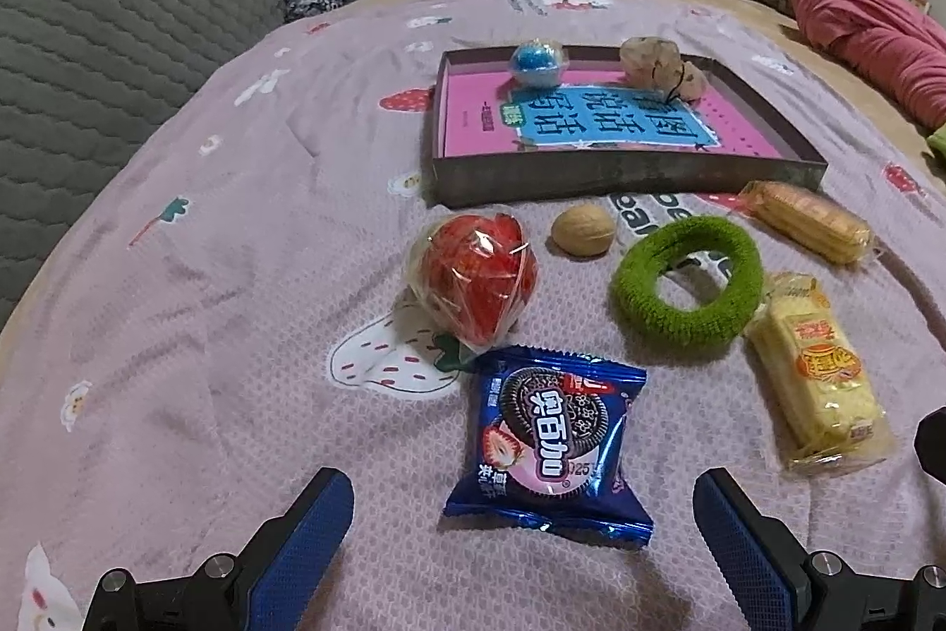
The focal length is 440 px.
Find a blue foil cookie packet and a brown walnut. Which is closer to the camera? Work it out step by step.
Blue foil cookie packet: at (552, 442), depth ≈ 14.6 cm
Brown walnut: at (584, 230), depth ≈ 22.7 cm
Comparison: 14.6 < 22.7
Closer to the camera: blue foil cookie packet
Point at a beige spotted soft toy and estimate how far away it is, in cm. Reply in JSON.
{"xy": [665, 68], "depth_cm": 32.6}
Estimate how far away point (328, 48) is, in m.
0.465
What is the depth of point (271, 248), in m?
0.231
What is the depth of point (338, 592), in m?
0.128
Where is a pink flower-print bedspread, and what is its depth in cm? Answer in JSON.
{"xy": [217, 262], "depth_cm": 22.3}
